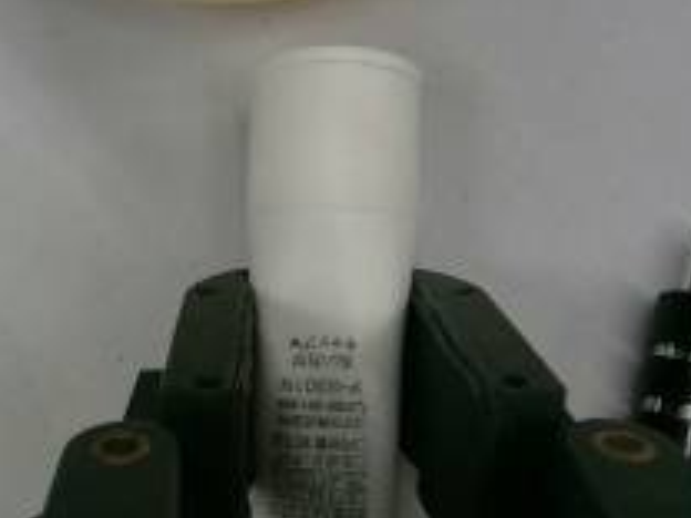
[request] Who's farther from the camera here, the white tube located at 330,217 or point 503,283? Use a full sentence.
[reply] Between the white tube located at 330,217 and point 503,283, the object deeper in the scene is point 503,283.
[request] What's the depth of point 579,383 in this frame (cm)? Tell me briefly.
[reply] The camera is separated from point 579,383 by 11.3 centimetres.
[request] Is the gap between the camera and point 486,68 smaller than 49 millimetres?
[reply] No.
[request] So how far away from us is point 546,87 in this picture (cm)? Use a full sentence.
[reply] In this image, the depth of point 546,87 is roughly 11.9 centimetres.
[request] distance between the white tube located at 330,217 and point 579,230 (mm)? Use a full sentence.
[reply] The real-world distance between the white tube located at 330,217 and point 579,230 is approximately 54 millimetres.
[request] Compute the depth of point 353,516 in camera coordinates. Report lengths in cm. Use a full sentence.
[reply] From where the picture was taken, point 353,516 is about 7.5 centimetres away.
